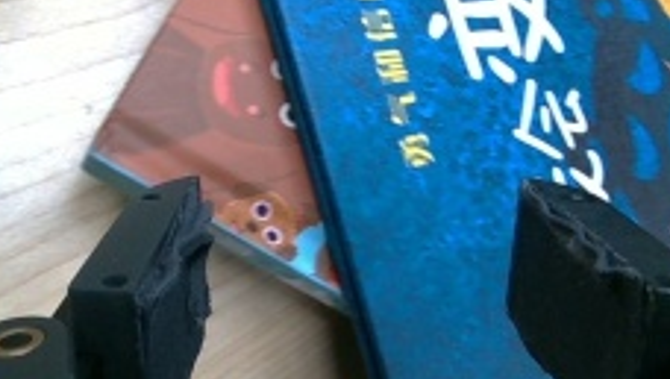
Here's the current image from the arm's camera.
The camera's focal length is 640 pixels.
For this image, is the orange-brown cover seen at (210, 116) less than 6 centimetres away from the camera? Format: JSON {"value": false}
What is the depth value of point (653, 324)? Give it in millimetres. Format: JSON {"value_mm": 70}
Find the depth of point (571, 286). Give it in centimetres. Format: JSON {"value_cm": 8.5}
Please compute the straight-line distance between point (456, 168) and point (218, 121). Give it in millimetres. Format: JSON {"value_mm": 49}
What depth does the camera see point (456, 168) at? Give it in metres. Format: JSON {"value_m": 0.131}
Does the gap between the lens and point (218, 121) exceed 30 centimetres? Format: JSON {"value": false}
